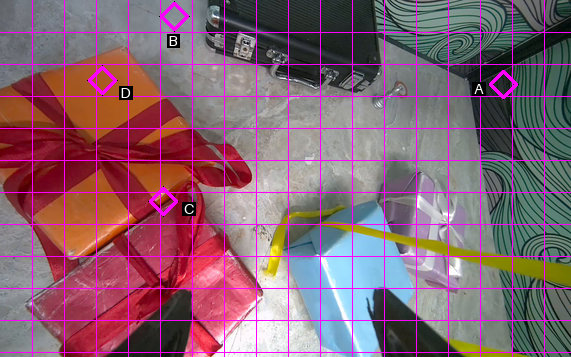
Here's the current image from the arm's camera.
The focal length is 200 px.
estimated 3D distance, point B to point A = 858 mm.
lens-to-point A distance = 583 mm.
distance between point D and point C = 117 mm.
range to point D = 183 mm.
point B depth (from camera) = 297 mm.
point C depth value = 189 mm.
